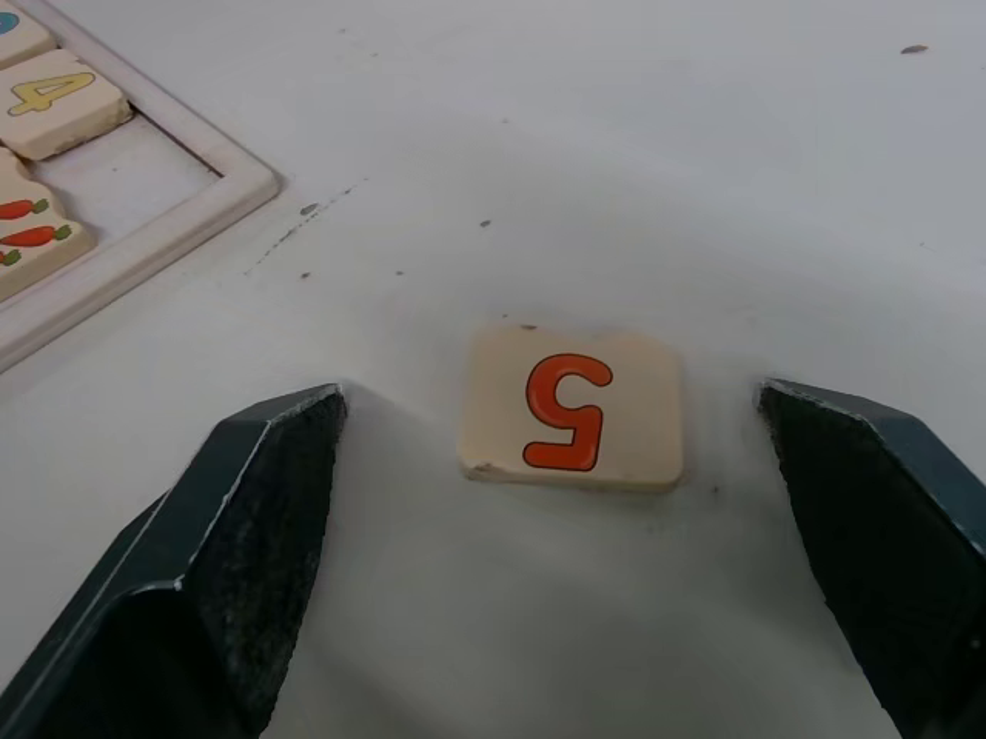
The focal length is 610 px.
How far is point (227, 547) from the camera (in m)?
0.062
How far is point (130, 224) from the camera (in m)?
0.128
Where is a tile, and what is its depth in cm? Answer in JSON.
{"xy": [563, 408], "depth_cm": 9.8}
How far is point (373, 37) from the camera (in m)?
0.165
